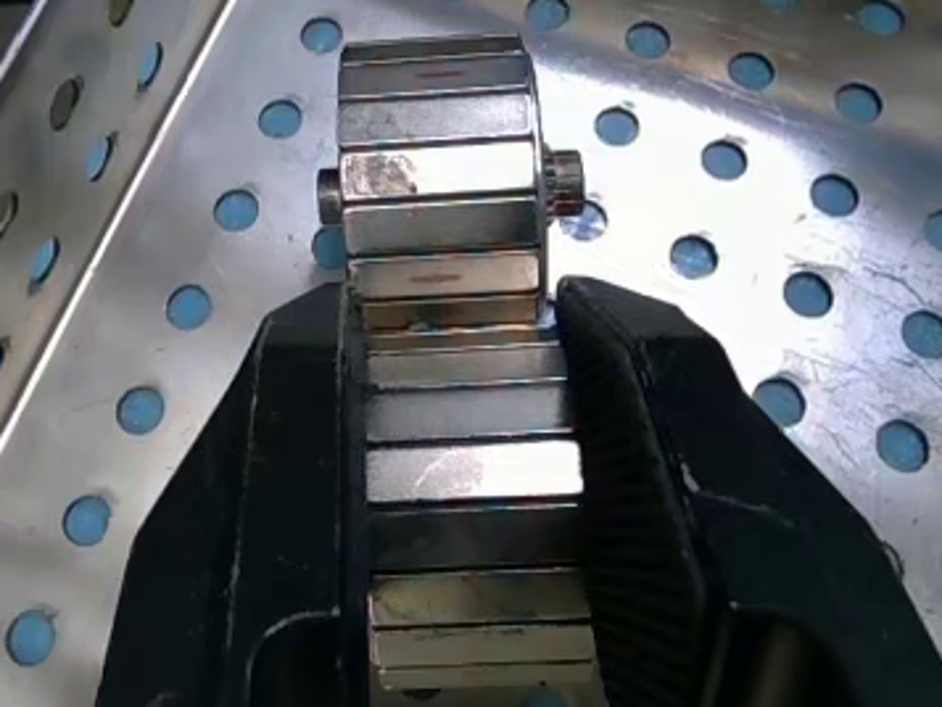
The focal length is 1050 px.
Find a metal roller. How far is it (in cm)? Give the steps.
Position in the image: (441, 156)
Endpoints: (443, 37), (474, 685)
Apparent size = √((474 - 443)² + (685 - 37)²) = 649 px
Real size ≈ 6.0 cm
Distance = focal length · real size / apparent size = 1050 · 6.0 / 649 = 9.7 cm
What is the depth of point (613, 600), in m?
0.075
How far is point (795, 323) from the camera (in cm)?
13.1
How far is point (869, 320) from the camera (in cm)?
13.0
